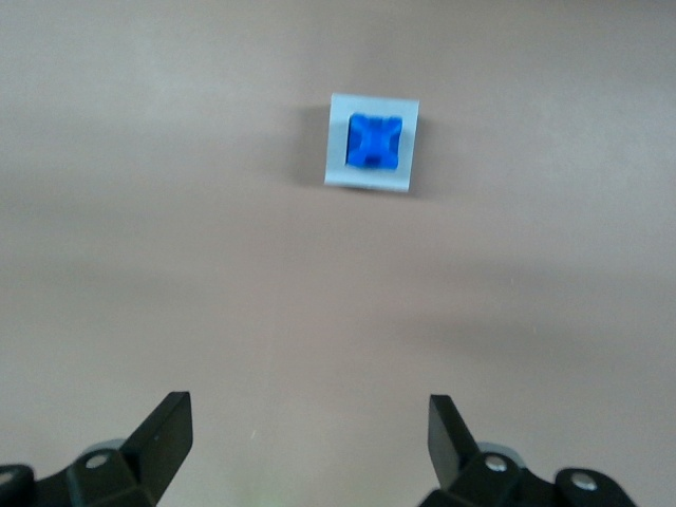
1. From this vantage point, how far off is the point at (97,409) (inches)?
22.8 inches
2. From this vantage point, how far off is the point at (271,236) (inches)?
20.8 inches
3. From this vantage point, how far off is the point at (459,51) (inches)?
18.9 inches
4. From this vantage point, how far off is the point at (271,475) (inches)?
23.5 inches
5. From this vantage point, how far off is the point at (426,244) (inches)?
20.8 inches
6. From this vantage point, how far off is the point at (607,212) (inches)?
20.2 inches
